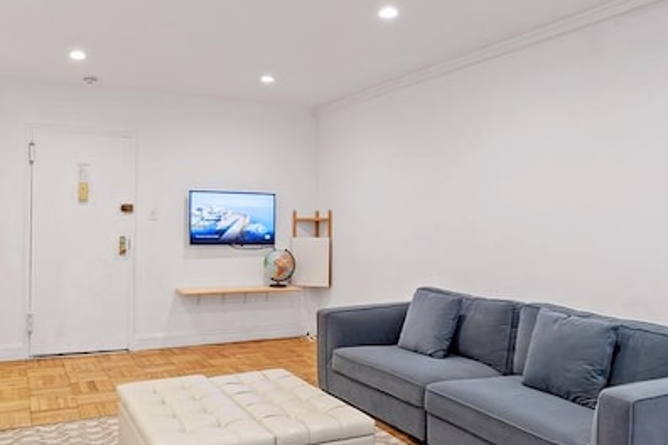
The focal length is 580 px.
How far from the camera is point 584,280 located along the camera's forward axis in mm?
3640

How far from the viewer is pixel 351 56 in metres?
4.48

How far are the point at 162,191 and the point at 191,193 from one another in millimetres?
283

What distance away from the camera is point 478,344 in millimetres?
3744

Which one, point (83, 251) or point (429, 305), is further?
point (83, 251)

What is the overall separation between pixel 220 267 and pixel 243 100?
175 cm

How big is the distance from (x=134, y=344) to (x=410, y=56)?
3.61 m

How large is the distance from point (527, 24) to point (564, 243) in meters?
1.39

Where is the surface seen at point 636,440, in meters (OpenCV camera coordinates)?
(1.09, 0.80, 2.22)

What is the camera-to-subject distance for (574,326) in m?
3.04

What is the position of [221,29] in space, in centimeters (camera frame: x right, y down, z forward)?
(-74, -126, 378)

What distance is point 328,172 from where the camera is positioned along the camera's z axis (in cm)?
627

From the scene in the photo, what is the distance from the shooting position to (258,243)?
240 inches

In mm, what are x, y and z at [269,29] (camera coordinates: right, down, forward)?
(-433, -1259, 3807)

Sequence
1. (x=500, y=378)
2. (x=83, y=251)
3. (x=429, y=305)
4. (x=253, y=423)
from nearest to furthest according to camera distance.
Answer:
(x=253, y=423) < (x=500, y=378) < (x=429, y=305) < (x=83, y=251)

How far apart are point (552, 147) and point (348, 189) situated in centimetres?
239

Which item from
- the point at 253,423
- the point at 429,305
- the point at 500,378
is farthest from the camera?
the point at 429,305

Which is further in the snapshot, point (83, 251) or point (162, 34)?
point (83, 251)

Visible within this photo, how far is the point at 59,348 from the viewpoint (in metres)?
5.07

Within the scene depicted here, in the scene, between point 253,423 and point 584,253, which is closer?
point 253,423

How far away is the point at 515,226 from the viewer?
4.10 meters

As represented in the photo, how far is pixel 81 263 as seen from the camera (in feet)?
17.0

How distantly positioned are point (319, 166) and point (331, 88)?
112 cm
